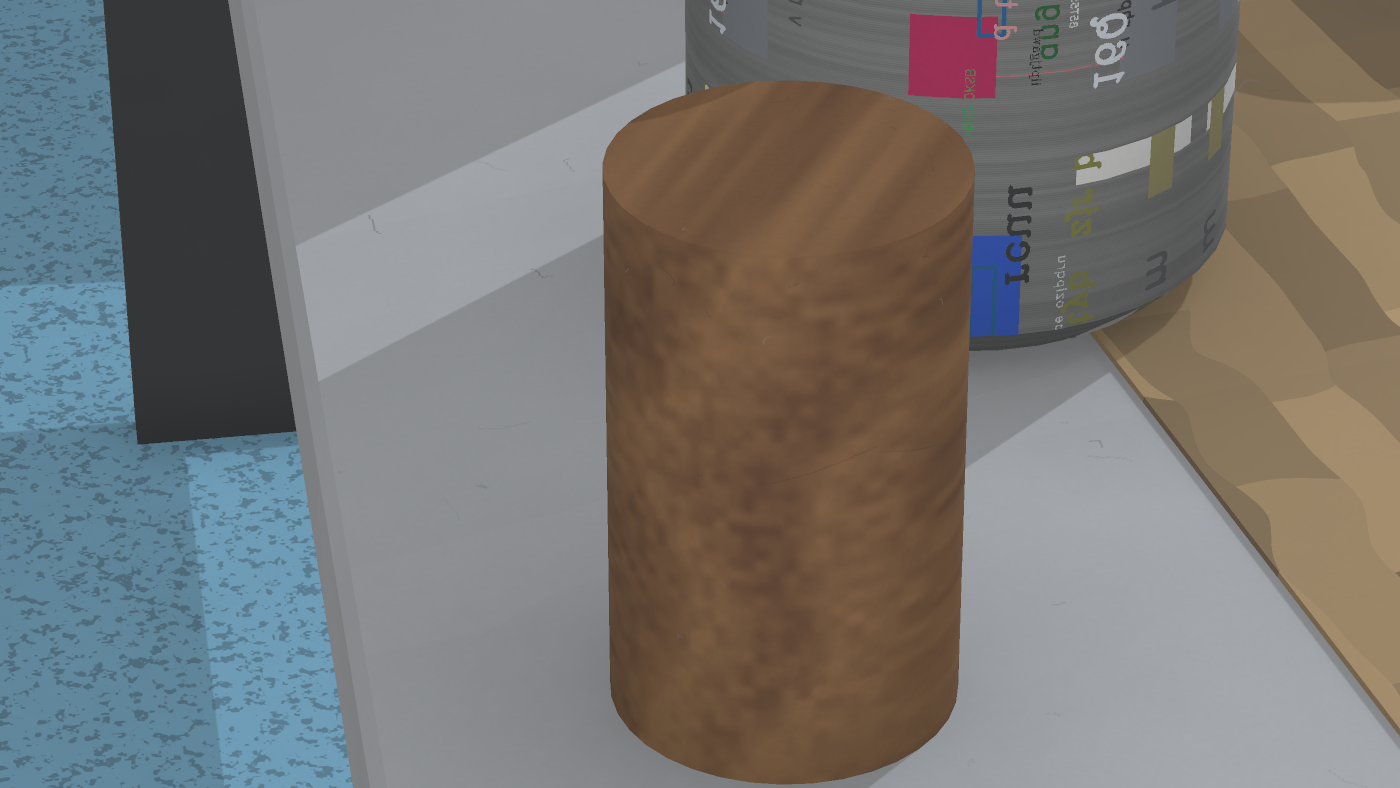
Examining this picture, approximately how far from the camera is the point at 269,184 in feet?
2.419

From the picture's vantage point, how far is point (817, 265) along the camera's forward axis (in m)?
0.550

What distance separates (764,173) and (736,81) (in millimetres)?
105

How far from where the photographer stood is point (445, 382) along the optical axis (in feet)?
2.214

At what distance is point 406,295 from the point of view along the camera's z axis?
69.7 cm

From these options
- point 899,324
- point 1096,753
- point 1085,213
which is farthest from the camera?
point 1085,213

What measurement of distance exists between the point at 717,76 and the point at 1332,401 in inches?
3.99

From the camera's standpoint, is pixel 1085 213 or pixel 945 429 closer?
pixel 945 429

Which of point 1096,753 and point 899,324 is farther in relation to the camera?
point 1096,753

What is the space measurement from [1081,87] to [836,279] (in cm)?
11.3

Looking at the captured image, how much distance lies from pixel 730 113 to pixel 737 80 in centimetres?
9.0

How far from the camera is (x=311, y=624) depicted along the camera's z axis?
6.259 feet

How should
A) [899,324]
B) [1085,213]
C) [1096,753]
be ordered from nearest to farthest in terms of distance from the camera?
[899,324]
[1096,753]
[1085,213]

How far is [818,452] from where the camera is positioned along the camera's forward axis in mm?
563

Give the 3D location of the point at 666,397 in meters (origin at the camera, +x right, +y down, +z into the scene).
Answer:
(-0.004, 0.000, 0.566)

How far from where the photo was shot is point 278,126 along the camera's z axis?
74.4 cm

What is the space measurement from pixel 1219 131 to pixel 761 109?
122 millimetres

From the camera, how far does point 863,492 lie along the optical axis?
0.568 meters

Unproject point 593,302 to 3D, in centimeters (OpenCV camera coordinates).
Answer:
(-1.6, -1.4, 69.5)

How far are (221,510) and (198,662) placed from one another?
0.116 m

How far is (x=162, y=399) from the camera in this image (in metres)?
2.020

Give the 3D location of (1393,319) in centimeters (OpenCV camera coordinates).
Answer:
(10.4, -1.1, 68.8)
